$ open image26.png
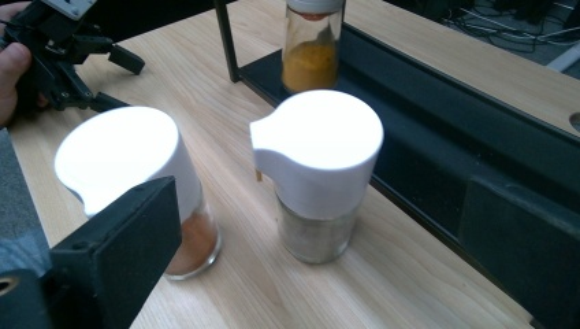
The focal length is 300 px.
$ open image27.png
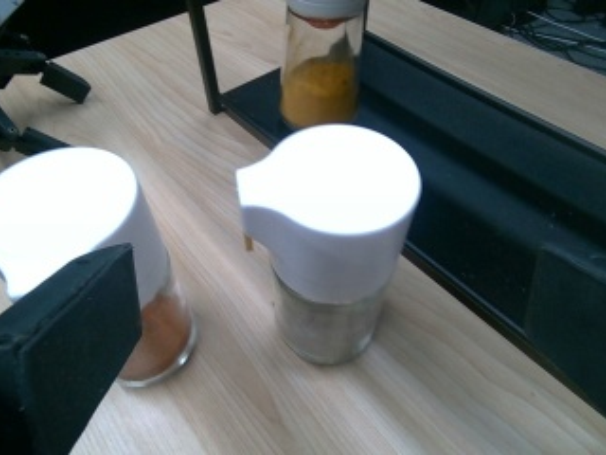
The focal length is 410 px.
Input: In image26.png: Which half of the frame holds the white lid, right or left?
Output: left
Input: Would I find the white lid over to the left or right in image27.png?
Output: left
